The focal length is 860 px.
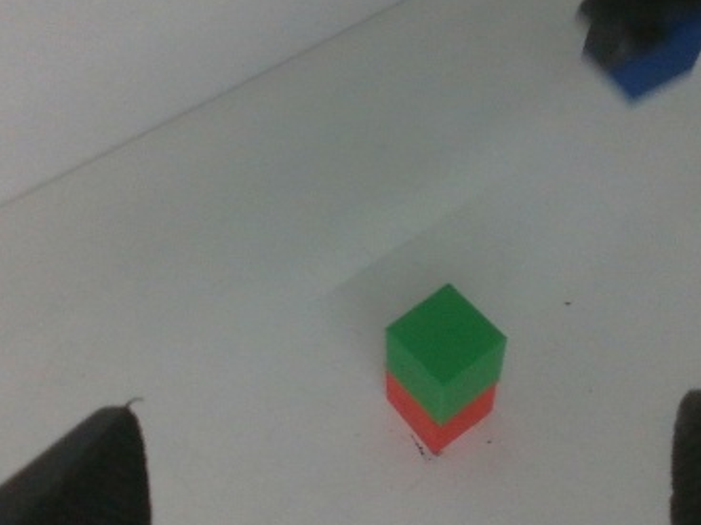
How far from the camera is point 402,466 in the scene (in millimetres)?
552

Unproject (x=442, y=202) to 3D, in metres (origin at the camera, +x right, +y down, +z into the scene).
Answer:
(0.072, -0.047, 0.671)

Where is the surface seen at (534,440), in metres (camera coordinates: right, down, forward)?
(0.119, 0.115, 0.554)

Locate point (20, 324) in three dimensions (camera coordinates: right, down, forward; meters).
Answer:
(-0.239, 0.045, 0.640)

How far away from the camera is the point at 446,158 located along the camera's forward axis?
696mm

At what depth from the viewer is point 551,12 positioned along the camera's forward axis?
78.4 centimetres

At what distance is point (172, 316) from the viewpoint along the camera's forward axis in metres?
0.632

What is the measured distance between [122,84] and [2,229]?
14.7 cm

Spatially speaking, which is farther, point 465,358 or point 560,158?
point 560,158

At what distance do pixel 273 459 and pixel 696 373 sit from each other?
286mm

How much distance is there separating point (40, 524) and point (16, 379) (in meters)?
0.565

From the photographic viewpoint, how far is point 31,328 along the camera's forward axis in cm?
63.7

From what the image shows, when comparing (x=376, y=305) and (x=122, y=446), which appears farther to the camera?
(x=376, y=305)

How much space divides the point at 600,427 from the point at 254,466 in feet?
0.740

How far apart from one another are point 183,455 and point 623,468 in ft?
0.924

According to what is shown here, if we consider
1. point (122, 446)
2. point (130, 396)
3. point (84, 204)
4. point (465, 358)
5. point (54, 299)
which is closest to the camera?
point (122, 446)

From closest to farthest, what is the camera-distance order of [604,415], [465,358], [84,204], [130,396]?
[465,358]
[604,415]
[130,396]
[84,204]

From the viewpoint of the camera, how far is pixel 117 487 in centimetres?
10.7

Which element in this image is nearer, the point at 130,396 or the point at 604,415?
the point at 604,415

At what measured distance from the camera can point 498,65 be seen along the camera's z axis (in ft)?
2.465

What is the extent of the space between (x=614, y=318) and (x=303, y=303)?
8.72 inches

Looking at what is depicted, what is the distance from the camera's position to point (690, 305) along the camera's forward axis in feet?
1.969

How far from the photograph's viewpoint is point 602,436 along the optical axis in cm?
55.2
